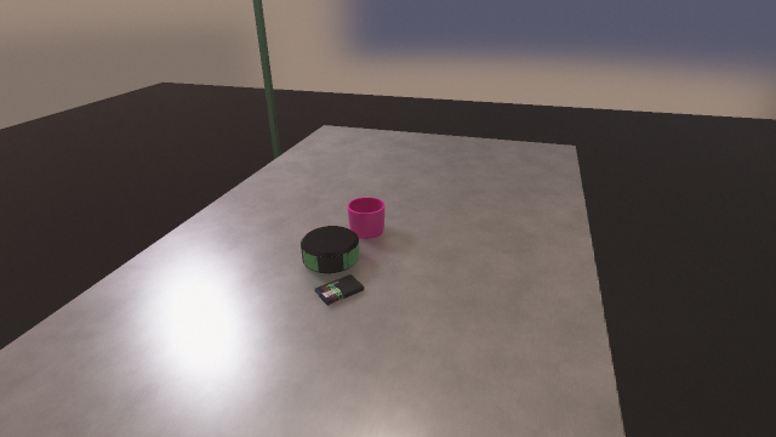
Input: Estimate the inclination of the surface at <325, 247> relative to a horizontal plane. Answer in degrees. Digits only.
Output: 1
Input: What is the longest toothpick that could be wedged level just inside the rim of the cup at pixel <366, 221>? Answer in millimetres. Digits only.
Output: 55
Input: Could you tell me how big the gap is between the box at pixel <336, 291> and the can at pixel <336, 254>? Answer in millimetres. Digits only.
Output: 17
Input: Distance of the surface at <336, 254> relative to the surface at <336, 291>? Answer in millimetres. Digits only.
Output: 58
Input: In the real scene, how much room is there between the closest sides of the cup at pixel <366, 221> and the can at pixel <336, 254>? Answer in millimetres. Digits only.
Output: 26
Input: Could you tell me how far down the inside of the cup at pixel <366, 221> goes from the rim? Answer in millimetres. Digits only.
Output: 42
